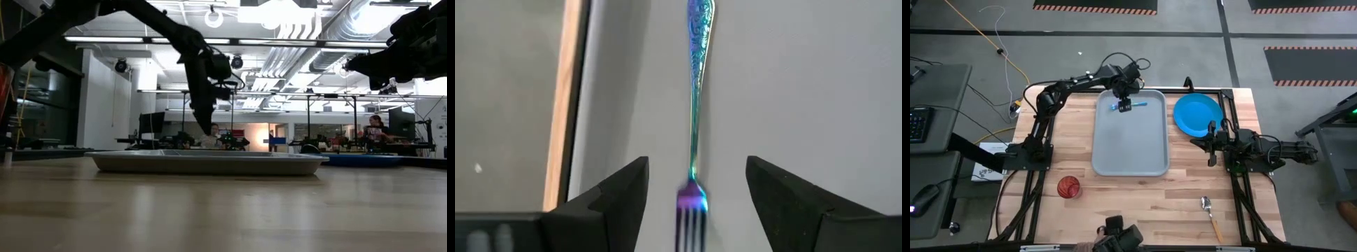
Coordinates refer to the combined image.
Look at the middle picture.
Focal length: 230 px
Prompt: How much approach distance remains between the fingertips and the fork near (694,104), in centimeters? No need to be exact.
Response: 5

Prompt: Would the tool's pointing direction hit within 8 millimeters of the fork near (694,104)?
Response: No.

